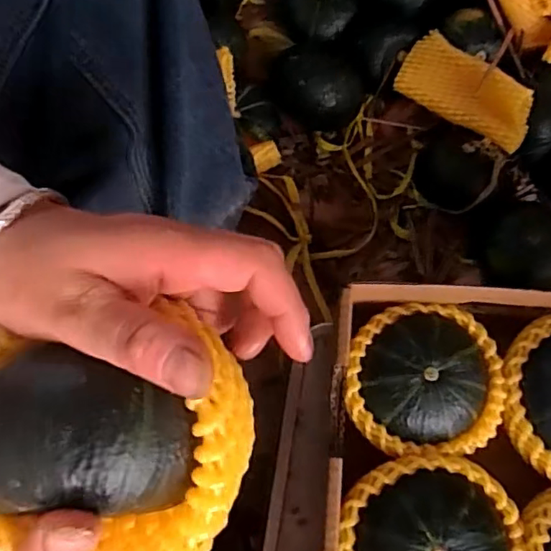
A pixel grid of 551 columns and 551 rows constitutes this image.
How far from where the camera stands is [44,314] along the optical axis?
0.20 m

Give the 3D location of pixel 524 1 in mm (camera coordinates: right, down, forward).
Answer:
(250, -275, 556)

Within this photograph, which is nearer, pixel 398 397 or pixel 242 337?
pixel 242 337

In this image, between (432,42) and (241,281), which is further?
(432,42)

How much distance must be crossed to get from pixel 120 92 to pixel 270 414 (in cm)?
32.0

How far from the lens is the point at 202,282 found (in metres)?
0.22

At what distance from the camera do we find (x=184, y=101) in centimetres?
41.7

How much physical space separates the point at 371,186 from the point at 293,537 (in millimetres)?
346

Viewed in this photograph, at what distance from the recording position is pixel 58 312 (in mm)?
199

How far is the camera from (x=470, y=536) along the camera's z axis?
0.36 m

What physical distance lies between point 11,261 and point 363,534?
0.28 meters

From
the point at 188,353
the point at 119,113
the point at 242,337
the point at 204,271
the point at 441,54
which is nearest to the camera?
the point at 188,353

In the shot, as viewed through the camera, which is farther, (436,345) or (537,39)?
(537,39)

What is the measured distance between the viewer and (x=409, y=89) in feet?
1.89

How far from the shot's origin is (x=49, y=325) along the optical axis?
0.660 feet

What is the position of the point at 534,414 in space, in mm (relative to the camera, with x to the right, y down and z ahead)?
(177, 95, 389)

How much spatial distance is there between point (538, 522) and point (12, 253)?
361 millimetres

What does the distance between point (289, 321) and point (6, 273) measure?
10.7 cm

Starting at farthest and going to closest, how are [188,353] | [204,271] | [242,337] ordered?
[242,337] > [204,271] > [188,353]

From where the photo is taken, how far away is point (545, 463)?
0.39m

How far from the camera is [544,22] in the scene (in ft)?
1.85

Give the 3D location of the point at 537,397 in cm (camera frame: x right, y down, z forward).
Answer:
(18.0, 8.4, 38.9)

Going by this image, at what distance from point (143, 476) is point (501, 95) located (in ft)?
1.54
